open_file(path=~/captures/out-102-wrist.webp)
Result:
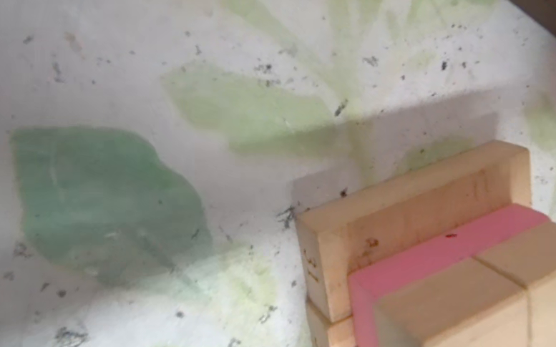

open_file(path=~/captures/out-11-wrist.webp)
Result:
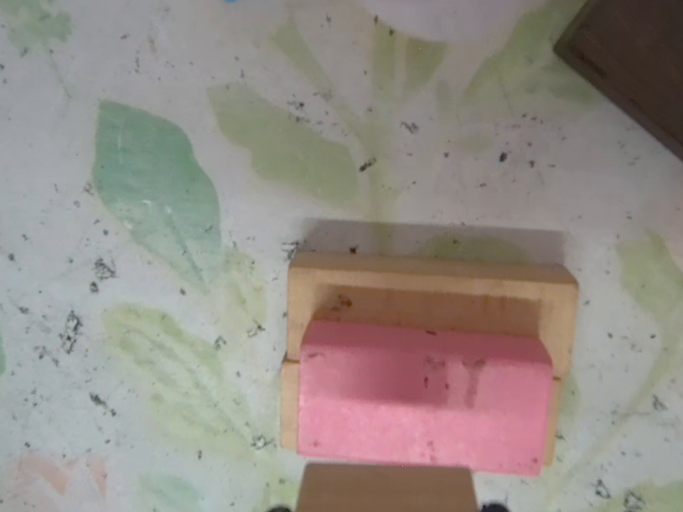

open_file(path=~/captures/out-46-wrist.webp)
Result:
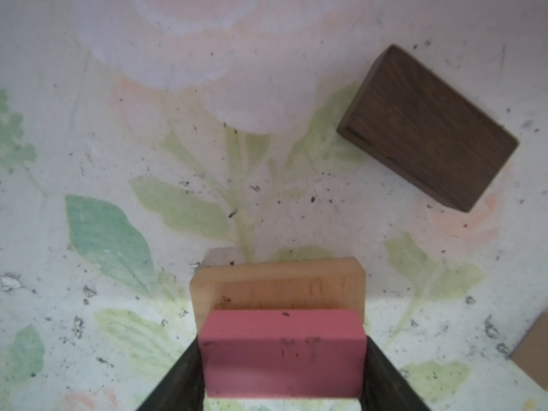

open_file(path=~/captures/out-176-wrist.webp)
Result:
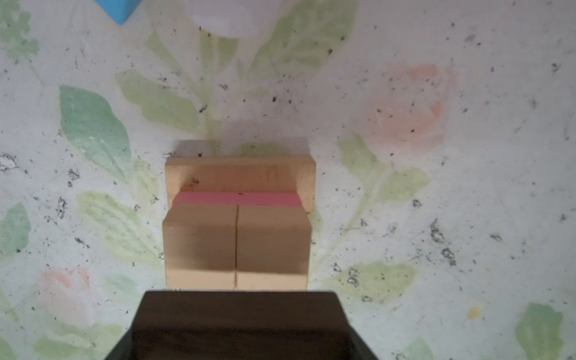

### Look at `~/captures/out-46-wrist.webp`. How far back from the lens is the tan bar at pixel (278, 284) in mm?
96 mm

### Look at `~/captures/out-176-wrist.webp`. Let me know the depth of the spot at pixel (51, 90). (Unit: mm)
132 mm

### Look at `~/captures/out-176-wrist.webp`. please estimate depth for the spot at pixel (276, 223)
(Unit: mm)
114 mm

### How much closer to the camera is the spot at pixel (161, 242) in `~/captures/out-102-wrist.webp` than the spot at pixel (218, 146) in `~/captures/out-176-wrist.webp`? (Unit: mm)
30 mm

